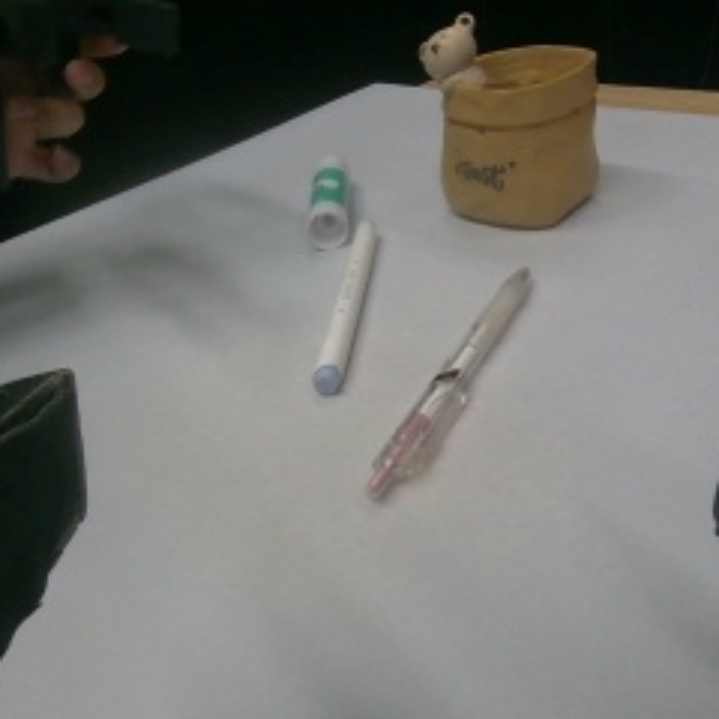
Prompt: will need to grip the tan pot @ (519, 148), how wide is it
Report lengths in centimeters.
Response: 7.4 centimeters

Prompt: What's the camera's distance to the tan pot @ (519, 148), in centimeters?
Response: 32.5 centimeters

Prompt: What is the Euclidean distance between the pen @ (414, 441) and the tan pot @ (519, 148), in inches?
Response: 6.9 inches

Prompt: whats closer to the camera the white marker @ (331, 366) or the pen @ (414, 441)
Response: the pen

